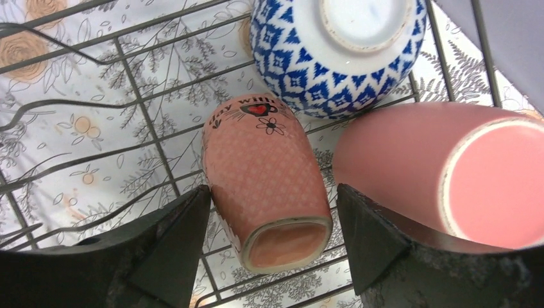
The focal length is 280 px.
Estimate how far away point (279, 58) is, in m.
0.16
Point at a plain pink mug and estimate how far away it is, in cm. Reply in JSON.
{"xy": [442, 173], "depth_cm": 10.4}
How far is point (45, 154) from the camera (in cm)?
21.3
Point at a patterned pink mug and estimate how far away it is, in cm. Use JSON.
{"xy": [265, 173], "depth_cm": 12.5}
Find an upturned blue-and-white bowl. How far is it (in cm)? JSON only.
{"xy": [334, 51], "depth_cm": 14.9}
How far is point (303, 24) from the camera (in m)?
0.15
